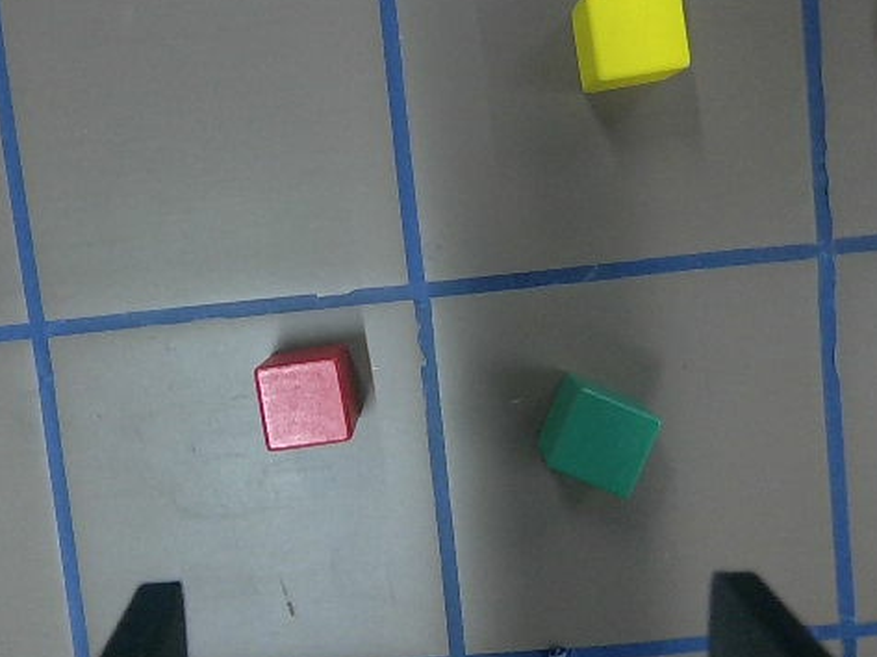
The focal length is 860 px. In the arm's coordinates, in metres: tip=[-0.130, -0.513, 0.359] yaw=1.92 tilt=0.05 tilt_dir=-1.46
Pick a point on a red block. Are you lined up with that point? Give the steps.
Red block: pixel (308, 403)
Where the gripper would land: (425, 325)
Error right in the image ≈ -0.065 m
Error up in the image ≈ -0.036 m
Image right, in the arm's axes = (cos(yaw), sin(yaw)) = (cos(1.92), sin(1.92)) = (-0.342, 0.940)
Image up, in the arm's axes = (-sin(yaw), cos(yaw)) = (-0.940, -0.342)
Move = error right * image right + error up * image up = -0.065 * (-0.342, 0.940) + (-0.036) * (-0.940, -0.342) = (0.056, -0.049) m
Target = tip + move = (-0.130, -0.513) + (0.056, -0.049) = (-0.074, -0.562) m
Distance to move = sqrt(0.056^2 + (-0.049)^2) = 0.074 m
Lined up (within 0.02 m)? 0.074 >= 0.02, so no
